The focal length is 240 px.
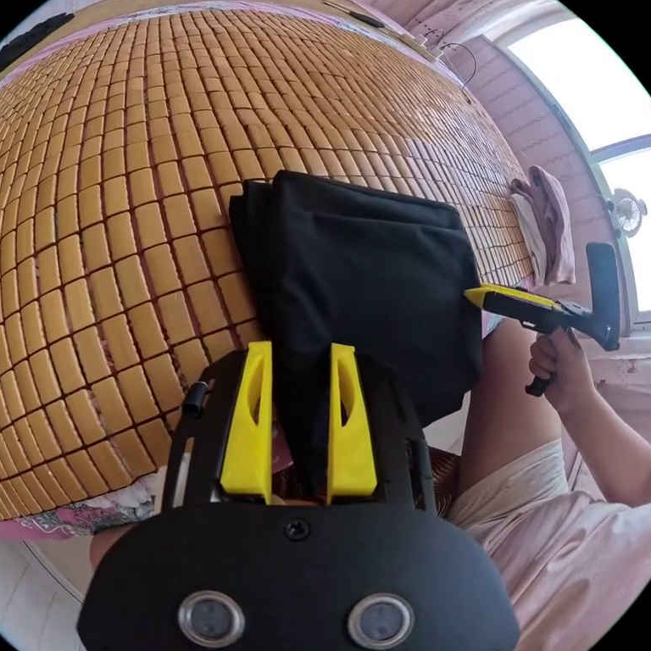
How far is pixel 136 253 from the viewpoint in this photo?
0.526ft

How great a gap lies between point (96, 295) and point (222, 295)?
113 mm

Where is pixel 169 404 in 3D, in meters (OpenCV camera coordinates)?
(-0.124, 0.062, 0.159)

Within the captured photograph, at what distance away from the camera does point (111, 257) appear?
0.149 meters

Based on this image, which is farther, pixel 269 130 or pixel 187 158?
pixel 269 130

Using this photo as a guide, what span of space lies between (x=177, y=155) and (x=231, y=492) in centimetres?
28.4

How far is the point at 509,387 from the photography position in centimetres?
37.7

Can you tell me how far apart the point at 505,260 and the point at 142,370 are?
2.147 ft

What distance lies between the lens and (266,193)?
0.194 meters

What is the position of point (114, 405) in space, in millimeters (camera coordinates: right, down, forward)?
(-169, 62, 137)

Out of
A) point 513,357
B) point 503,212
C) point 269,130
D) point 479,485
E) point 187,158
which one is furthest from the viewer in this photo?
point 503,212

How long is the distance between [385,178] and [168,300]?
31.4cm

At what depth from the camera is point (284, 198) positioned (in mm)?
179

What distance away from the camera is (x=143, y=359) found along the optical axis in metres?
0.155

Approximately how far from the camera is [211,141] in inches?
7.78

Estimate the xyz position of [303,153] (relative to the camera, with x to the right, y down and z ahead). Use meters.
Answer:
(-0.022, -0.208, 0.247)

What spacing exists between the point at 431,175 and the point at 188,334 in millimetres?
445

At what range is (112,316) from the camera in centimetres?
14.7

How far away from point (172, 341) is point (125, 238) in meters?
0.104

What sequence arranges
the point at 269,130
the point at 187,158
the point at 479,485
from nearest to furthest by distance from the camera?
1. the point at 187,158
2. the point at 269,130
3. the point at 479,485

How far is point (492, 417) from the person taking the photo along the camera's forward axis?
1.233 feet

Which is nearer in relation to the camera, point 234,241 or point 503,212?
point 234,241

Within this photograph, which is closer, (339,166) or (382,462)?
(382,462)
